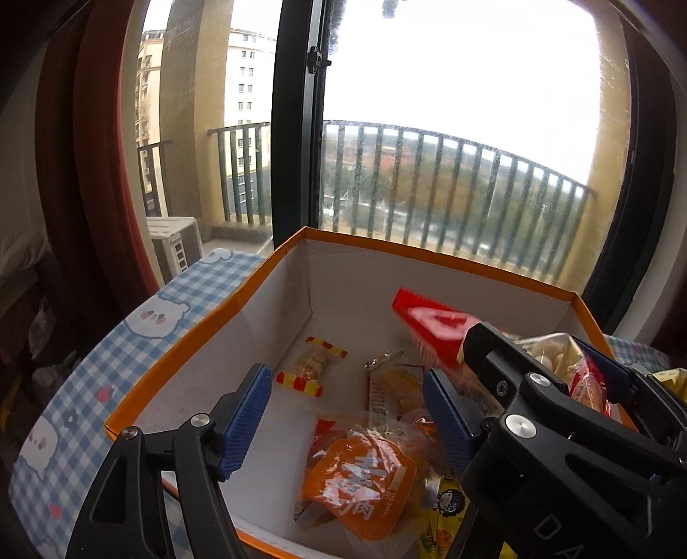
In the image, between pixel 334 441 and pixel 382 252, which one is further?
pixel 382 252

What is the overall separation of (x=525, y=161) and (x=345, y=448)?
56.4 cm

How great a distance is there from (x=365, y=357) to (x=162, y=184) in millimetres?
2530

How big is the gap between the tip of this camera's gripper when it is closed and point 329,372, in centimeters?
11.9

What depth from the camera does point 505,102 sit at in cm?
32.8

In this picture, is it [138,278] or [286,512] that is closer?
[286,512]

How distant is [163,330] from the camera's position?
264 mm

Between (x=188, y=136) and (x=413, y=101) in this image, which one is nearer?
(x=413, y=101)

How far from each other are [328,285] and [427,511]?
22.1cm

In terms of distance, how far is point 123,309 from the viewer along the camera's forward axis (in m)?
0.511

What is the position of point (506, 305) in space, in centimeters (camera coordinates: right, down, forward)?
(15.1, 0.5, 21.8)

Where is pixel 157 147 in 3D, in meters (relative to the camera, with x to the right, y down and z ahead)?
(-1.614, -1.300, 1.533)

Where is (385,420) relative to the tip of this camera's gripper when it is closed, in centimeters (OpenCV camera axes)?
(3.0, 5.7, 5.5)

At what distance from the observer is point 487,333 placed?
89 mm

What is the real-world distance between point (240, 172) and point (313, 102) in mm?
1819

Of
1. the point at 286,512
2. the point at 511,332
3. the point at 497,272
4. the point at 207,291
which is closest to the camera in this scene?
the point at 286,512

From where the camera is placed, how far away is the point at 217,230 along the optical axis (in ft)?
6.890

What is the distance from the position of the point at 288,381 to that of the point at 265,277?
0.097 m

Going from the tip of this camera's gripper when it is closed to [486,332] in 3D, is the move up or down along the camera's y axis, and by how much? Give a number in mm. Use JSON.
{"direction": "up", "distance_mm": 23}

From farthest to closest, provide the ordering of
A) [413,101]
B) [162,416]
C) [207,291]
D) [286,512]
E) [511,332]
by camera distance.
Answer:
[413,101] > [207,291] > [511,332] > [286,512] > [162,416]

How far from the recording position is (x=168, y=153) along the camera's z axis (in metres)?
1.651

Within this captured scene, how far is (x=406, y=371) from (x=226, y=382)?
16.0cm

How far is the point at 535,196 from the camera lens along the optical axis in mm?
415

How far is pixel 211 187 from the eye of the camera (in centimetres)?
194.9

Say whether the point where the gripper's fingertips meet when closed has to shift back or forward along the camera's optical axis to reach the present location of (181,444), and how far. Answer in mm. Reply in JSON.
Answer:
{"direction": "back", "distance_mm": 72}

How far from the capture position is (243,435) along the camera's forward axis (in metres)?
0.079

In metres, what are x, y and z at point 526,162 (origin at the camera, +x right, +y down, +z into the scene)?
(0.357, -0.273, 0.385)
